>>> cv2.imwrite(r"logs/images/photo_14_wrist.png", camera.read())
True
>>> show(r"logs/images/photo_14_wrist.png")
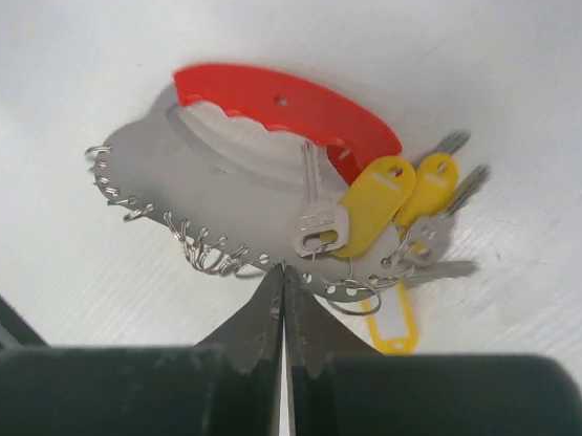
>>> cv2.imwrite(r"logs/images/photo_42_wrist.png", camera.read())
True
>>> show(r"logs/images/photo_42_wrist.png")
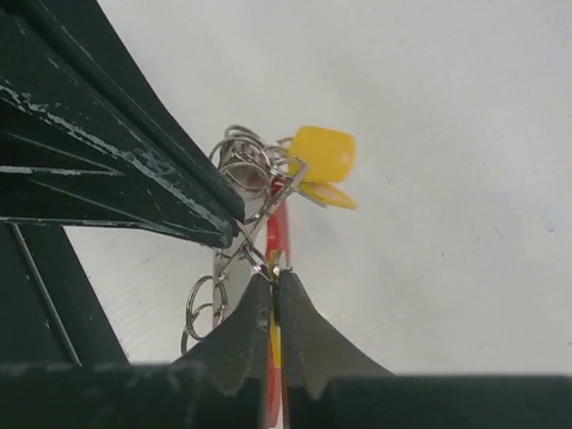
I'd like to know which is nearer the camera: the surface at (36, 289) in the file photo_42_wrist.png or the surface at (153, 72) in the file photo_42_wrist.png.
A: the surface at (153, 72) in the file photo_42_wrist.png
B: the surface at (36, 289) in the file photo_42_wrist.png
B

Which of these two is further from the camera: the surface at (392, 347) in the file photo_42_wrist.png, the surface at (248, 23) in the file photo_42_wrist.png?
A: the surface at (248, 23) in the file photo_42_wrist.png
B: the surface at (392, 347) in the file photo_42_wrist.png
A

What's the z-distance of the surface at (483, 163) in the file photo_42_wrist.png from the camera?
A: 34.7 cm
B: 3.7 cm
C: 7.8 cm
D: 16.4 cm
A

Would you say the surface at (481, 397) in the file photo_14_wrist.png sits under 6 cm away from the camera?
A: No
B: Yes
B

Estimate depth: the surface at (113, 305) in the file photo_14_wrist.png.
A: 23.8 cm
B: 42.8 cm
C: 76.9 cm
A

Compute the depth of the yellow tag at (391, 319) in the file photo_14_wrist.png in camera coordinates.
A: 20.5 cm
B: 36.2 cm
A

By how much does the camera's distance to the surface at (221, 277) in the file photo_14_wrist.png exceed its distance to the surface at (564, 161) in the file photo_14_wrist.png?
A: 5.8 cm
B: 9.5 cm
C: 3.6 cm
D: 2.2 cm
C

